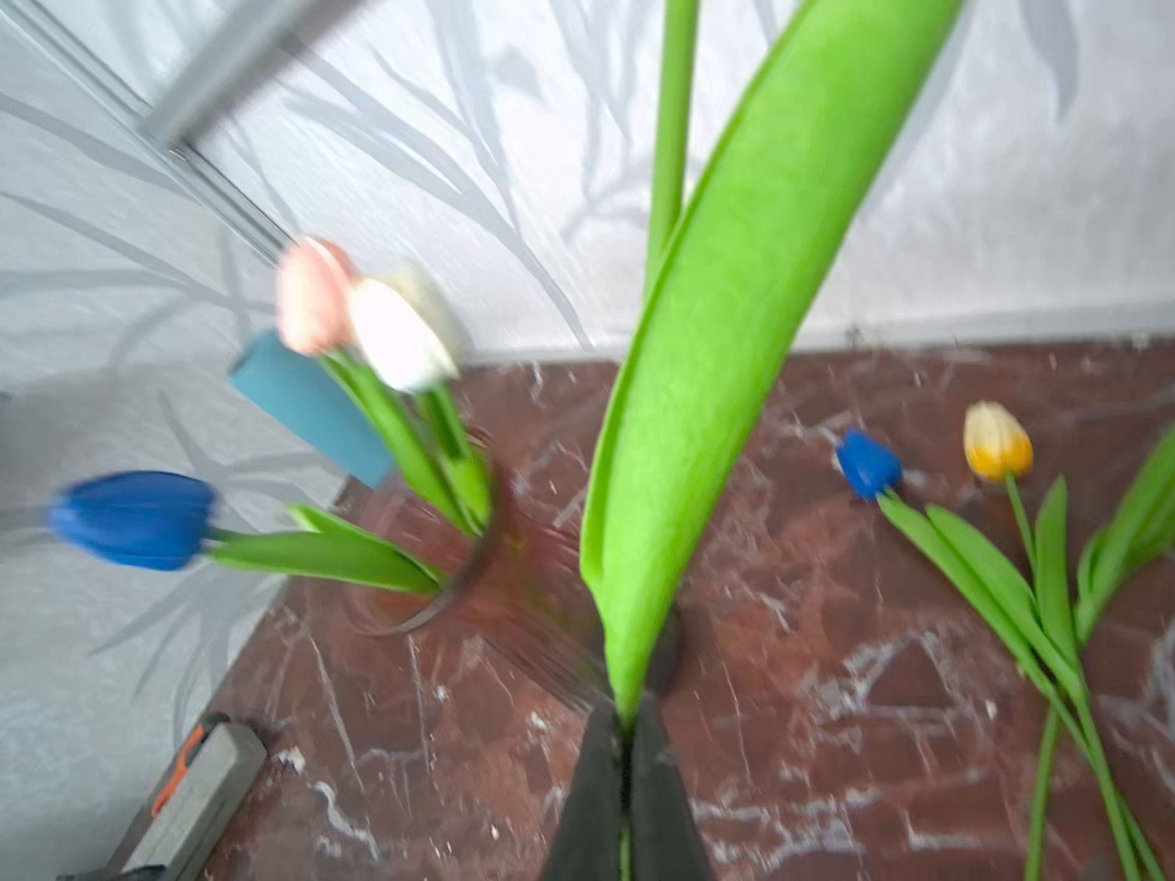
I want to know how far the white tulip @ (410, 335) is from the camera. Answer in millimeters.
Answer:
Looks like 178 mm.
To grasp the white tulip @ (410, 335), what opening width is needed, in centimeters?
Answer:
The white tulip @ (410, 335): about 3.4 cm.
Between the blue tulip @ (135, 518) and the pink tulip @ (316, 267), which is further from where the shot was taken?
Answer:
The pink tulip.
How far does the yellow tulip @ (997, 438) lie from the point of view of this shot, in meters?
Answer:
0.307 m, roughly.
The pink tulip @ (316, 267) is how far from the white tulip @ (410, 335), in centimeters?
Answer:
Looks like 6.5 cm.
